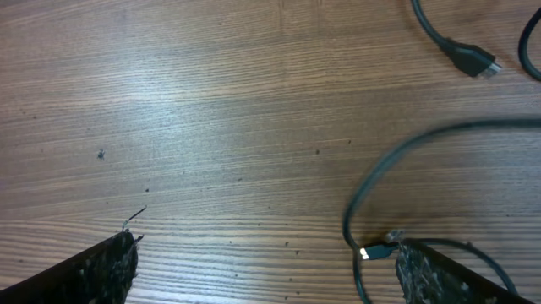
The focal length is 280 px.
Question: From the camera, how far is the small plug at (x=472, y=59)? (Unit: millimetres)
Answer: About 243mm.

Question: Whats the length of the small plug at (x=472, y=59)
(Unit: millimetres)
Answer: About 52mm.

